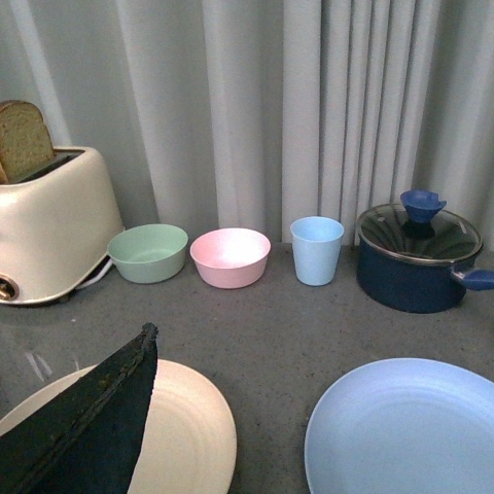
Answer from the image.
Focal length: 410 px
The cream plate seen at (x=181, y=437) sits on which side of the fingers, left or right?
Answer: Left, judging by the image.
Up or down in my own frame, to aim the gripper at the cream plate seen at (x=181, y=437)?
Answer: Move down.
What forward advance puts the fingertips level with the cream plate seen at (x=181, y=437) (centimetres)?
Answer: About 15.7 centimetres along the axis.
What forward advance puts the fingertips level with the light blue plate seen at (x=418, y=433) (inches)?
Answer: Around 6.6 inches forward.
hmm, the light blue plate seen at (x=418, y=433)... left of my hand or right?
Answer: Hmm, right.
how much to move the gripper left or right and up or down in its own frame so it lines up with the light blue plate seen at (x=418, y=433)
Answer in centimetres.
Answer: You'd move 11.2 centimetres right and 26.7 centimetres down.
